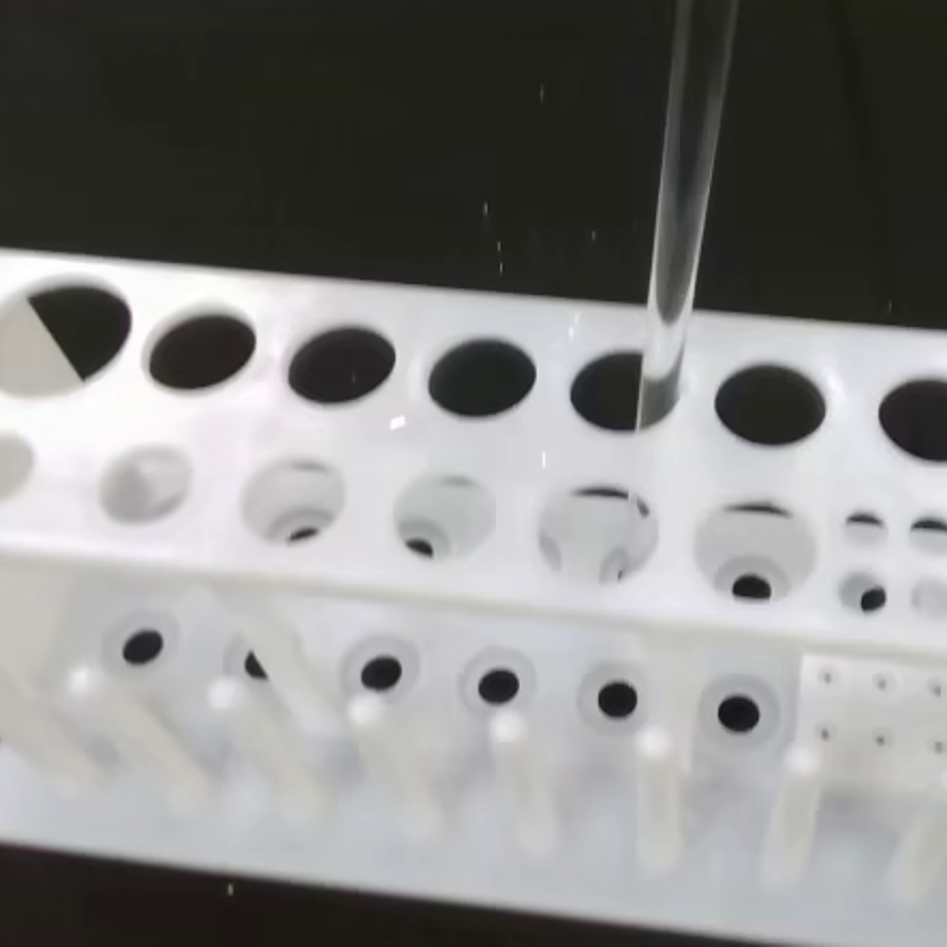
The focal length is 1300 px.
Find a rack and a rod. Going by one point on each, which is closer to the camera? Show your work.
Rack: pixel (526, 565), depth ≈ 23.2 cm
Rod: pixel (689, 157), depth ≈ 19.6 cm
Depths: 19.6 < 23.2
Closer to the camera: rod
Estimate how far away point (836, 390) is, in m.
0.25
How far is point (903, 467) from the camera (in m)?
0.24
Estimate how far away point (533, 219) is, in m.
0.40
